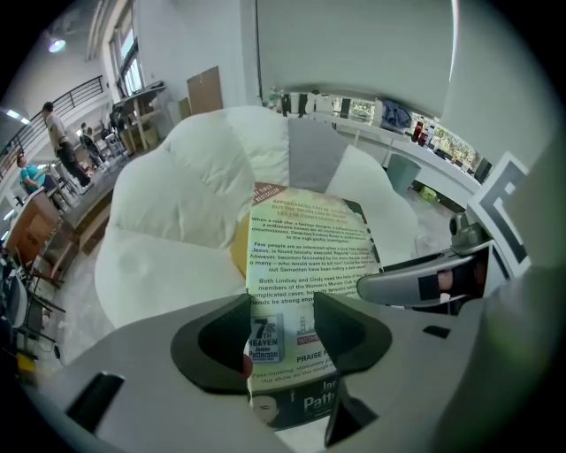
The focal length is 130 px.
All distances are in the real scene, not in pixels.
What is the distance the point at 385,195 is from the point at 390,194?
0.090ft

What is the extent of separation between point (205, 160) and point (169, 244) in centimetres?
24.9

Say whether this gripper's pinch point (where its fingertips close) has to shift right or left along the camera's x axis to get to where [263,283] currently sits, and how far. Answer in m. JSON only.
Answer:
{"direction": "left", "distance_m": 0.022}

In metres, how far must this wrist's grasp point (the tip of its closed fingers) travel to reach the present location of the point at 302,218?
0.074

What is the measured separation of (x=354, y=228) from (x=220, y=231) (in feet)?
0.971

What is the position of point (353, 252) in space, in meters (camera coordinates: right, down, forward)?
(0.083, 0.030, 0.143)

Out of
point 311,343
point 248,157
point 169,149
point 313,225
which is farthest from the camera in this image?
point 248,157

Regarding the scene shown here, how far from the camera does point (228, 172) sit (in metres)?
0.368

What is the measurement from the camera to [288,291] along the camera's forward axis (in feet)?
0.333

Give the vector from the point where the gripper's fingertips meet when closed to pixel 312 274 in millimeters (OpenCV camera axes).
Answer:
(21, -10, 8)

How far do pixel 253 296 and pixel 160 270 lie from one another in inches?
7.03

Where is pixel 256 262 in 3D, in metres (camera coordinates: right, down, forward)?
(-0.020, 0.028, 0.105)

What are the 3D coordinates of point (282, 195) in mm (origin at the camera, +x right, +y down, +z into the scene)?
(1, -36, 154)

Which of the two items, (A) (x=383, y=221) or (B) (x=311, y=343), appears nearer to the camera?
(B) (x=311, y=343)

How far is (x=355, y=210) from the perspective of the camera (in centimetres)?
18.3

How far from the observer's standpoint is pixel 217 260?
0.256m

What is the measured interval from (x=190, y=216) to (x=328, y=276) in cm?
29.8

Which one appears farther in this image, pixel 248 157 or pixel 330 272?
pixel 248 157

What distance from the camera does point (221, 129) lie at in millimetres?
354

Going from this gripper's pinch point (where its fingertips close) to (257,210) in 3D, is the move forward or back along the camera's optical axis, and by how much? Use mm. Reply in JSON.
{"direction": "forward", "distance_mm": 26}

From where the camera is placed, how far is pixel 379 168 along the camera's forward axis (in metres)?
0.413

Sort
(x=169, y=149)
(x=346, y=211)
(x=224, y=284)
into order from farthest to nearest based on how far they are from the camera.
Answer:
1. (x=169, y=149)
2. (x=224, y=284)
3. (x=346, y=211)

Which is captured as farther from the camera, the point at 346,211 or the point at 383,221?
the point at 383,221

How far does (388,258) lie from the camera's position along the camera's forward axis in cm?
28.2

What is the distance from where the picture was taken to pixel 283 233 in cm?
13.0

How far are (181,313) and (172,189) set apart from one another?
303 mm

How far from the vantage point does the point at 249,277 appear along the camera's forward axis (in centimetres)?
10.0
